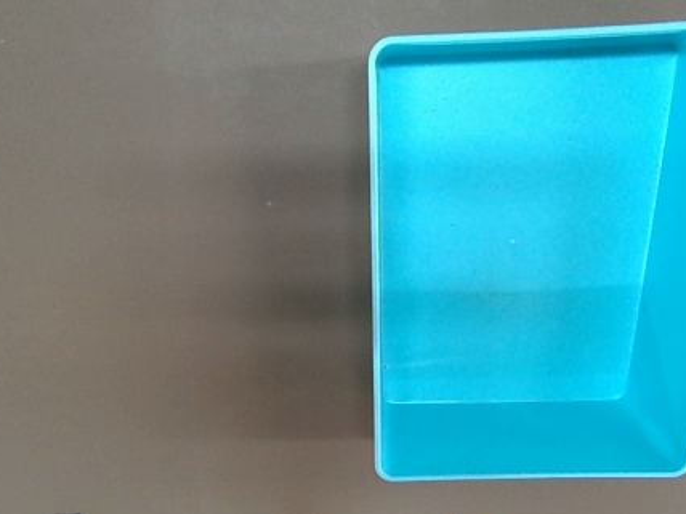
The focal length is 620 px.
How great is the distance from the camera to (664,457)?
481 millimetres

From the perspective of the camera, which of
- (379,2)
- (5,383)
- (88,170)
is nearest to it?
(379,2)

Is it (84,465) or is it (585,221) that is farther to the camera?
(84,465)

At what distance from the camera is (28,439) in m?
0.580

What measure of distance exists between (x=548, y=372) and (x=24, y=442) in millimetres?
504

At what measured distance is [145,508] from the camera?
1.977 feet

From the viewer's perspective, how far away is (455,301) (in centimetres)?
53.8

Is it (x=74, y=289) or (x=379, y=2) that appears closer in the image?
(x=379, y=2)

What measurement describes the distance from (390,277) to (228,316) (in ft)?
0.477

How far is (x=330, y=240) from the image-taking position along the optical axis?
0.522m

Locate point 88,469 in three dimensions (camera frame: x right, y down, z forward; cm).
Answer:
(-25.3, 21.2, 58.9)

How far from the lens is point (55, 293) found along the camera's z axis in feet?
1.759

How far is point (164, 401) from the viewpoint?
0.567m

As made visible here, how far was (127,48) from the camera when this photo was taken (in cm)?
47.9

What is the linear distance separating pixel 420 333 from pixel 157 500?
31.5cm

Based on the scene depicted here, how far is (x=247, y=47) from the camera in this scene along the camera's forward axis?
0.479m

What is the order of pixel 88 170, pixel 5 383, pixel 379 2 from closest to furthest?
1. pixel 379 2
2. pixel 88 170
3. pixel 5 383

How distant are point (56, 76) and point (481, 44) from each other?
0.320 metres

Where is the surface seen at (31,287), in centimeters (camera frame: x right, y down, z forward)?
(-27.6, 2.7, 53.4)

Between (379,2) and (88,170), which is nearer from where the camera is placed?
(379,2)

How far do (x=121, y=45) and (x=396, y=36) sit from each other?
0.209m

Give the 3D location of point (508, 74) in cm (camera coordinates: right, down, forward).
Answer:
(12.4, -13.6, 48.4)

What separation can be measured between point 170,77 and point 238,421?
0.309m
